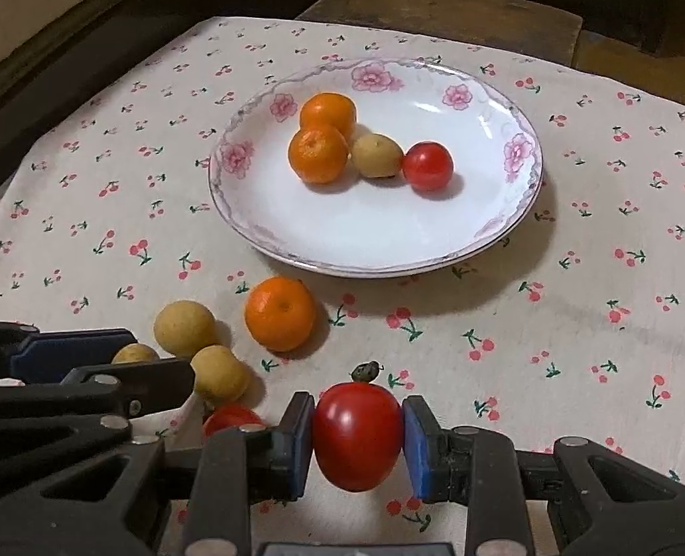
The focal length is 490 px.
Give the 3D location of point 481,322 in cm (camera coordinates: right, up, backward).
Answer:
(6.7, -2.1, -23.2)

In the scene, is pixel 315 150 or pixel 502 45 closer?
pixel 315 150

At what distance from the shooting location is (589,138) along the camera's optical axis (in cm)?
30.2

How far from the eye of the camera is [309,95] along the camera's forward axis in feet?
1.042

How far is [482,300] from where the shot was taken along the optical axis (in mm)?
239

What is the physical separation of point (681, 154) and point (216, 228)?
0.320 metres

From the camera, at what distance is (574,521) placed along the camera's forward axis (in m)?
0.067

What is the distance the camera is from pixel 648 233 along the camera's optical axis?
25.1 cm

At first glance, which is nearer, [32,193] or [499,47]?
[32,193]

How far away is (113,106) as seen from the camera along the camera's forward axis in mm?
374

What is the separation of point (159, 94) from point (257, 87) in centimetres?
8.7

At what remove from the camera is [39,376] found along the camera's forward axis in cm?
14.8

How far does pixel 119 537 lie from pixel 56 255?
0.928 ft

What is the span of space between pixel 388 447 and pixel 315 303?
0.361 ft

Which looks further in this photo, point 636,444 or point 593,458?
point 636,444

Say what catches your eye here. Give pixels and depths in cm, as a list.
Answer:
- red tomato (357, 444): 12.8 cm

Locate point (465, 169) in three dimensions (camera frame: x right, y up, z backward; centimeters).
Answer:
(7.3, 6.4, -28.3)

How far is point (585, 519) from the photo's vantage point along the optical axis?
0.062 metres
